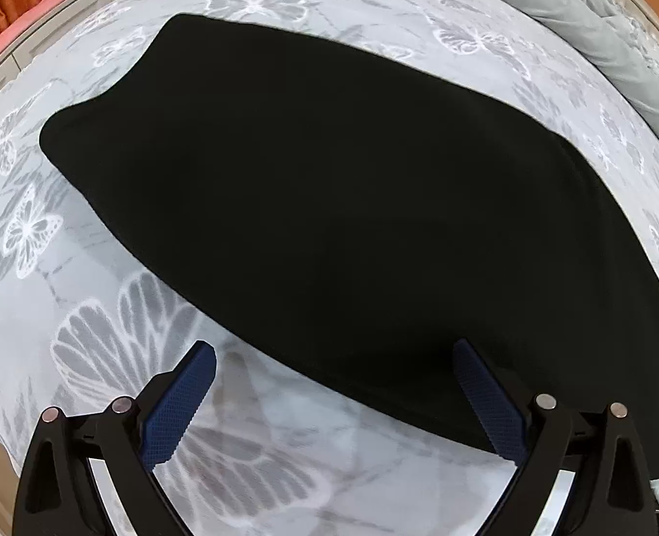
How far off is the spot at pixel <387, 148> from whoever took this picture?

~14.1 cm

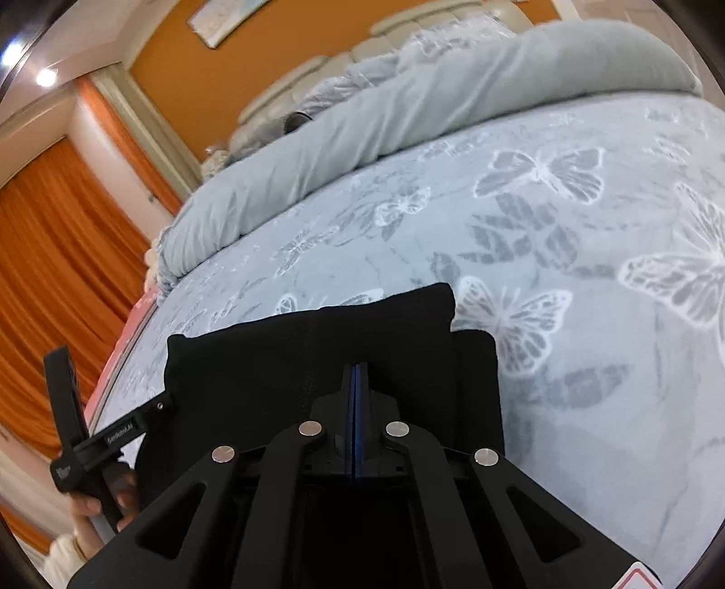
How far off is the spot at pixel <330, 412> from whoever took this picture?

~8.6 cm

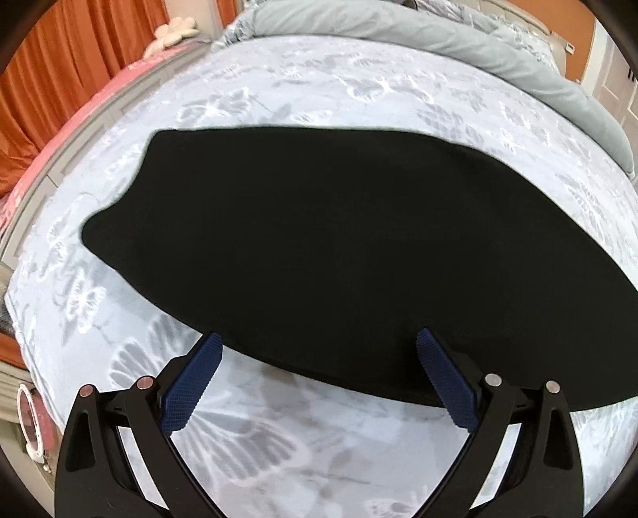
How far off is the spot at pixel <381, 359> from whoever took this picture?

~12.5 cm

